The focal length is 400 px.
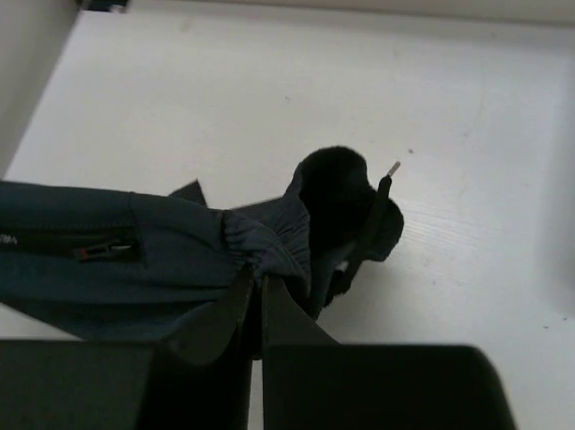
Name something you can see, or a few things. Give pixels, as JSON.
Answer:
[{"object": "shorts", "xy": [107, 253]}]

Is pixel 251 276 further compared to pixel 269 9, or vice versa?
pixel 269 9

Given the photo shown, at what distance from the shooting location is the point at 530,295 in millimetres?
460

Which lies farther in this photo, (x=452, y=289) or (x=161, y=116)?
(x=161, y=116)

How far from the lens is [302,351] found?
3.3 cm

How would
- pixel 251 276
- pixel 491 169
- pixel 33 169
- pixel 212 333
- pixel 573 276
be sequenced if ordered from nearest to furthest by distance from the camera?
pixel 212 333, pixel 251 276, pixel 573 276, pixel 491 169, pixel 33 169

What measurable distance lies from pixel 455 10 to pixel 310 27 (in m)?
0.21

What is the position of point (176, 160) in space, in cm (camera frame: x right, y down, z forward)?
(-18.0, -8.7, 63.7)

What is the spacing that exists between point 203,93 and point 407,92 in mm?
324

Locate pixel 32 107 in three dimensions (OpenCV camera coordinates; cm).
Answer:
(-50.0, -21.1, 76.3)

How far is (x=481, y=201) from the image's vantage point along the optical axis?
0.50 metres

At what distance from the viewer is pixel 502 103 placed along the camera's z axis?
0.53 m

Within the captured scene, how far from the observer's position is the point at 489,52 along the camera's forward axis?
1.796 ft

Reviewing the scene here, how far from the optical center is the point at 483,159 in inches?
20.22

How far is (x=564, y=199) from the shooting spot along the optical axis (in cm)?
47.7

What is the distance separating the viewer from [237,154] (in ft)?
2.00

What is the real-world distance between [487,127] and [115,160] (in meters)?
0.57

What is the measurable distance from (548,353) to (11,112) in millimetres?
977
